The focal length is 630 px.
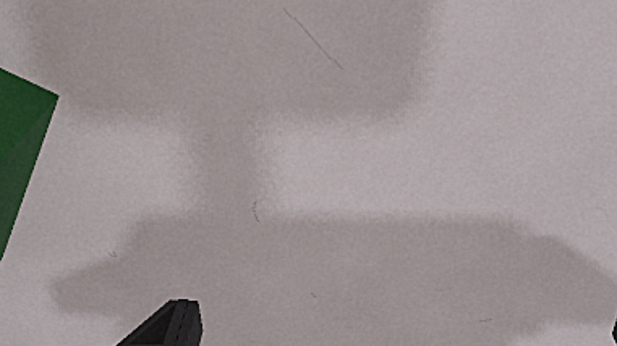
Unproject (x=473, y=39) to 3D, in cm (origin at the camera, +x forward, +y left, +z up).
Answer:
(10.6, -2.8, 2.3)

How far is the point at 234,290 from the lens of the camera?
0.474ft

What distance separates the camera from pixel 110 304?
0.150 metres

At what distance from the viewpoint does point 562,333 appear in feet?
0.475

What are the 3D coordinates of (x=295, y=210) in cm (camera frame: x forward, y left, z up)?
(13.0, 0.3, -0.8)

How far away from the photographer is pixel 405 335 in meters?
0.149

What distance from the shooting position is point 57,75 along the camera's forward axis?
0.116 metres

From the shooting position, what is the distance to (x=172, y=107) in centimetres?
11.8

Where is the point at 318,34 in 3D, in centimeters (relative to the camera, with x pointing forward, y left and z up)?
(10.8, -0.2, 2.4)

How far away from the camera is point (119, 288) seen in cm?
14.7

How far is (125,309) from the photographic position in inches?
5.93

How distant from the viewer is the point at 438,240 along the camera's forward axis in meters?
0.132
